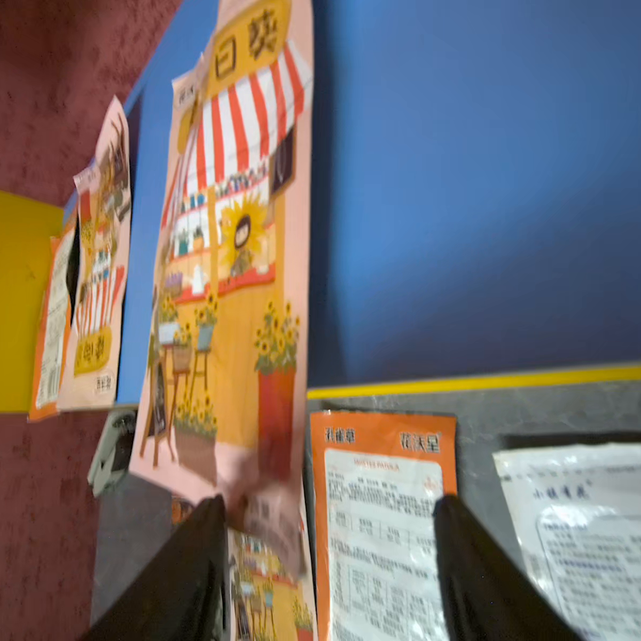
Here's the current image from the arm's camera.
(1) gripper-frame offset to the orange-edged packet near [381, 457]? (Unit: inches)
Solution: 1.4 in to the right, 3.7 in down, 4.2 in forward.
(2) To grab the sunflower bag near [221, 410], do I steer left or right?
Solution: Left.
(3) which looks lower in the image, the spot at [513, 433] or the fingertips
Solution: The fingertips.
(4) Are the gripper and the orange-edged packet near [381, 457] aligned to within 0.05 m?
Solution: No.
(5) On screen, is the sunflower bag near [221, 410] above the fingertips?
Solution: Yes.
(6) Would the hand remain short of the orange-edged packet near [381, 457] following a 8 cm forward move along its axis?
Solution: Yes.
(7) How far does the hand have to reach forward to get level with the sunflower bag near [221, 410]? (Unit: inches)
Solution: 0.8 in.
